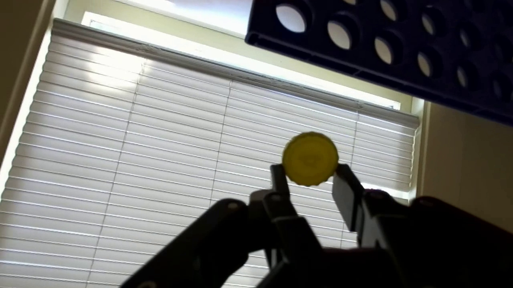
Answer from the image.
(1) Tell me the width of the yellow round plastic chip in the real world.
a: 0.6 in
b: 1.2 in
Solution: b
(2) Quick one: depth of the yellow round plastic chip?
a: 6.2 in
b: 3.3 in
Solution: a
